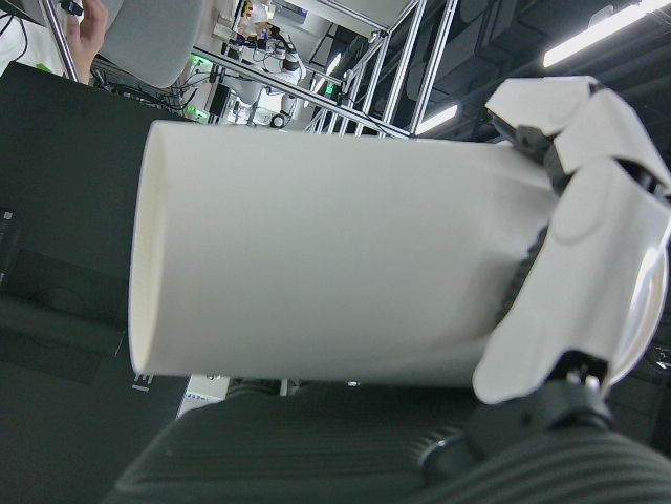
Prompt: Where along the depth axis is the spot at pixel (349, 225), counting from the camera?
Response: 116 mm.

Prompt: How far is the spot at pixel (43, 240) from me, looking through this camera?
Response: 539 mm.

Prompt: Which is closer to where the photo was taken from, the spot at pixel (25, 442) or the spot at pixel (263, 224)?
Response: The spot at pixel (263, 224).

